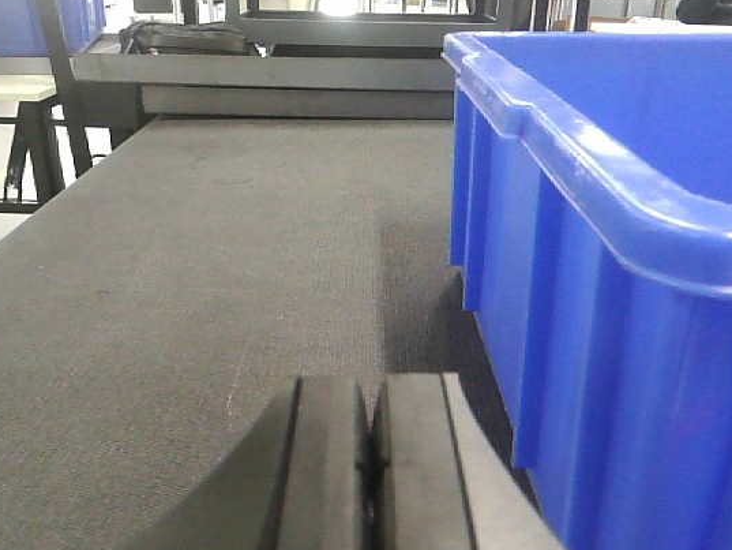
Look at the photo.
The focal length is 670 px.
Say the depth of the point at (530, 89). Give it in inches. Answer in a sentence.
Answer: Its depth is about 10.5 inches.
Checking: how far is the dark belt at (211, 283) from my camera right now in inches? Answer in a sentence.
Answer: The dark belt at (211, 283) sits about 19.2 inches away.
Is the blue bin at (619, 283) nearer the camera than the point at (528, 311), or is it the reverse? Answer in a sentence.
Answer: The blue bin at (619, 283) is in front.
